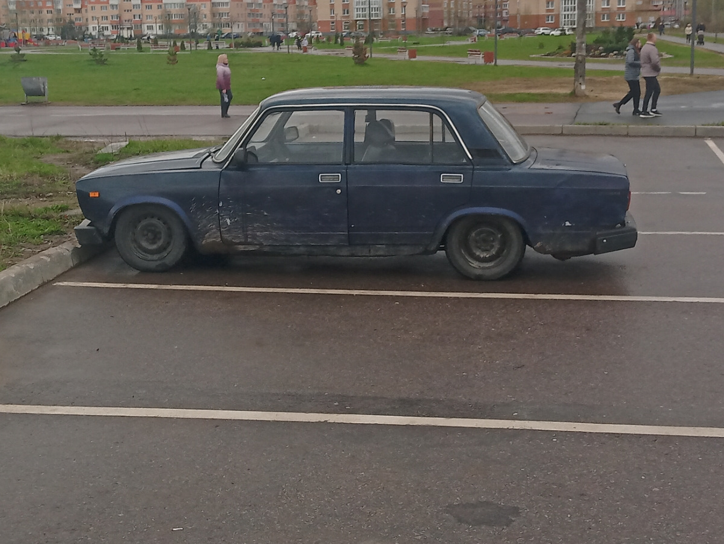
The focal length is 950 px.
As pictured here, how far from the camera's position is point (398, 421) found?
16.1 ft

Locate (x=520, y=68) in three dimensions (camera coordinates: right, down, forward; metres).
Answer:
(6.38, -8.20, 37.92)

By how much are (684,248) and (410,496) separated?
18.6ft

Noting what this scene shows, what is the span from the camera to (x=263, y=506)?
13.1 feet

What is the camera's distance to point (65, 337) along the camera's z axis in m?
6.42

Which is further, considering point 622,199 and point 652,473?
point 622,199

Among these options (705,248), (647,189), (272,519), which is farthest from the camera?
(647,189)

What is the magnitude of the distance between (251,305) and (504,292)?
1965mm

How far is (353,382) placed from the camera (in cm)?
549

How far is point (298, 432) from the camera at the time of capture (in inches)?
188

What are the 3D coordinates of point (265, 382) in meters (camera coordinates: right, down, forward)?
(-0.56, 0.63, 5.51)

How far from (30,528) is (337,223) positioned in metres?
4.17

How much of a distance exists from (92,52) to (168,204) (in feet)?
179

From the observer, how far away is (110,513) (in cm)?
397

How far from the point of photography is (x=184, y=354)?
6026 mm

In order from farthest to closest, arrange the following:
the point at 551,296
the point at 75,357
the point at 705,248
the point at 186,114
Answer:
the point at 186,114 > the point at 705,248 > the point at 551,296 > the point at 75,357

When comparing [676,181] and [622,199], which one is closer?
[622,199]

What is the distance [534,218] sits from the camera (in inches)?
295

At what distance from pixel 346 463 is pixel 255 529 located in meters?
0.72

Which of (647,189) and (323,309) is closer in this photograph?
(323,309)

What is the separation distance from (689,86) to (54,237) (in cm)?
2459

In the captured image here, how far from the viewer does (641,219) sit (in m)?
10.4

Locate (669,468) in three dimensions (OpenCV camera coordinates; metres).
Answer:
(1.38, 0.88, 4.32)
